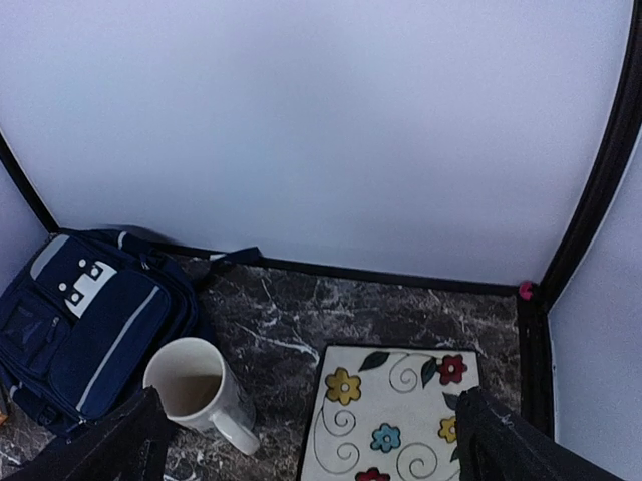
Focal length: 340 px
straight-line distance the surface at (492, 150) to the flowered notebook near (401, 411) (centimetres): 33.0
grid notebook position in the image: Not in this picture
